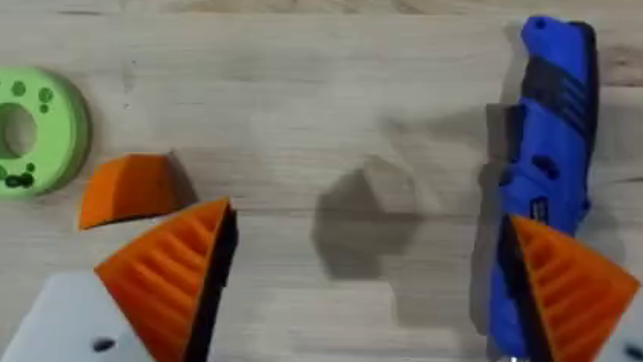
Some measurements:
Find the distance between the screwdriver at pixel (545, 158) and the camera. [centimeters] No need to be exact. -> 32 cm
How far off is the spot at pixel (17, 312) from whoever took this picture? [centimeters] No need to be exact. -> 42 cm
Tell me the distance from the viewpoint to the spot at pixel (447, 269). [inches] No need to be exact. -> 14 in
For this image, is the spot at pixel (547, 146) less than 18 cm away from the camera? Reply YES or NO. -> NO
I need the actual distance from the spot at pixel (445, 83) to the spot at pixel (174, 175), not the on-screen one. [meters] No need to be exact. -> 0.19 m
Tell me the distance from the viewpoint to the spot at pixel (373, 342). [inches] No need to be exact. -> 15 in
